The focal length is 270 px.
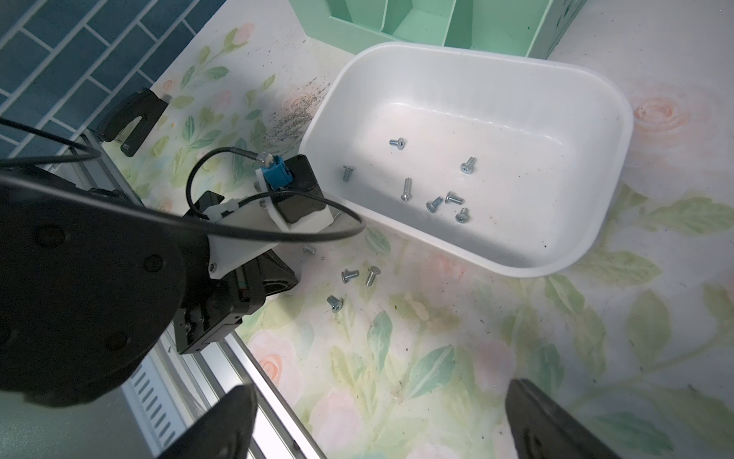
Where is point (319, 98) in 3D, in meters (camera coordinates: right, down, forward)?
(-0.064, -0.165, 0.374)

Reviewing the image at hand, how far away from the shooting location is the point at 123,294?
0.307 feet

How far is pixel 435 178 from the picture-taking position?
283mm

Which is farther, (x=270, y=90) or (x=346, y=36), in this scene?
(x=270, y=90)

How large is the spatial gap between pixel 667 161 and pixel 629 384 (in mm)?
175

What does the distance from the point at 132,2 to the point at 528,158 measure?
699 mm

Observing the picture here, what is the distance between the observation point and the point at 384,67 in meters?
0.293

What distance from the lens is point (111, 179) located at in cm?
46.0

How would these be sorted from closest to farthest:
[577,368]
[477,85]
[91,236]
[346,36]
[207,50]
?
[91,236], [577,368], [477,85], [346,36], [207,50]

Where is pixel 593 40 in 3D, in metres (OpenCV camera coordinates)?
(0.235, -0.182, 0.281)

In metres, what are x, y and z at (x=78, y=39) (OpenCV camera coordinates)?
(-0.497, -0.305, 0.488)

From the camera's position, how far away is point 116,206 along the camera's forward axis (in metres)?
0.091

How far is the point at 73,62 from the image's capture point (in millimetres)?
495

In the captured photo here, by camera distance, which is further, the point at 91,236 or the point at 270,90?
the point at 270,90

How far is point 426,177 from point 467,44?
0.155m

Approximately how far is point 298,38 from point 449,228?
0.371 meters

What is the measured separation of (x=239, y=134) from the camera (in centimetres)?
39.9

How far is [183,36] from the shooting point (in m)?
0.577

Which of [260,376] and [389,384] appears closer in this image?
[389,384]

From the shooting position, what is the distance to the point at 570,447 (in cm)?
6.2

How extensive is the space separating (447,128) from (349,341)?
231mm

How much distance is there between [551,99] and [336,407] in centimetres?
31.5

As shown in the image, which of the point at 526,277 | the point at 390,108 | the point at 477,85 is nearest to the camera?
the point at 526,277
